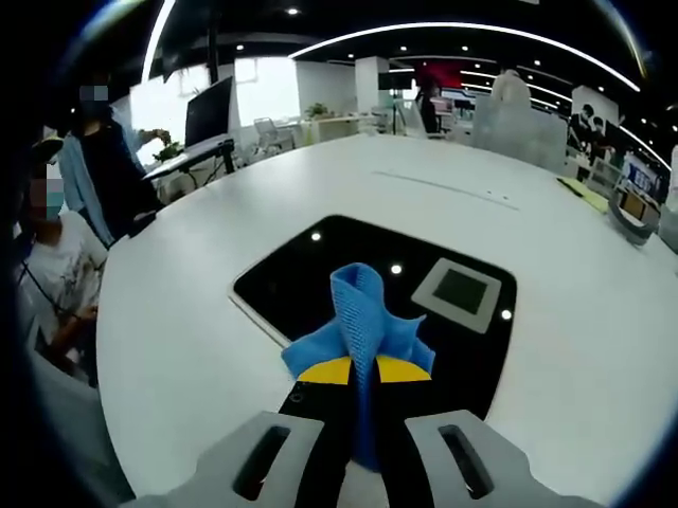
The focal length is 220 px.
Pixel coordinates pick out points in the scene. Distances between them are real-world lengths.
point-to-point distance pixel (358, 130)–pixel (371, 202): 441.4 cm
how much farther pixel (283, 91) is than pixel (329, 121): 75.4 cm
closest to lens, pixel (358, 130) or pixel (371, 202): pixel (371, 202)
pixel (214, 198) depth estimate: 42.7 cm
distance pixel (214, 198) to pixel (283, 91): 529.1 cm
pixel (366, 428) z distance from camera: 8.1 cm
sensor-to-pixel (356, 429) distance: 8.1 cm
